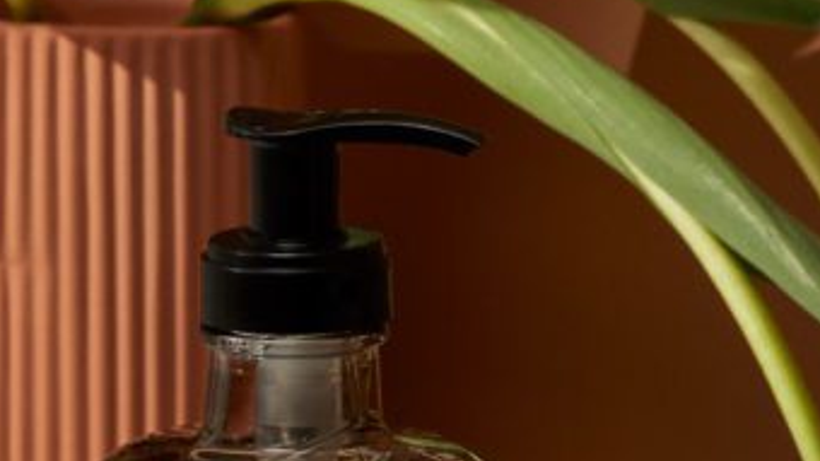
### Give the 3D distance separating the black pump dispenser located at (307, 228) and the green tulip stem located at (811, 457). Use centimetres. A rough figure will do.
~16 centimetres.

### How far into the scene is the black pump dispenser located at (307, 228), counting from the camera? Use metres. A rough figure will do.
~0.97 metres.

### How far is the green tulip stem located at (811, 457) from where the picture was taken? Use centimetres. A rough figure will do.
~111 centimetres.

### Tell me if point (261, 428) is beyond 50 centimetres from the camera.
Yes.

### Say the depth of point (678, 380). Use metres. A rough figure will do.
~1.32 metres.

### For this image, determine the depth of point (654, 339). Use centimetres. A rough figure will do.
~132 centimetres.

